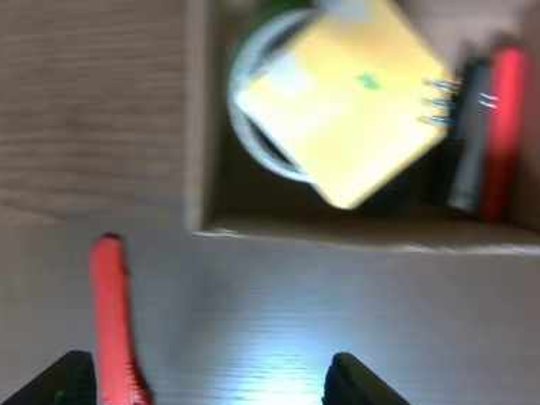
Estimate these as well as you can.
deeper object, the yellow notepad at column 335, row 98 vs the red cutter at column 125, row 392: the red cutter
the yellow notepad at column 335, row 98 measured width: 7.7 cm
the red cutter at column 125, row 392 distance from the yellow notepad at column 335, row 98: 26.4 cm
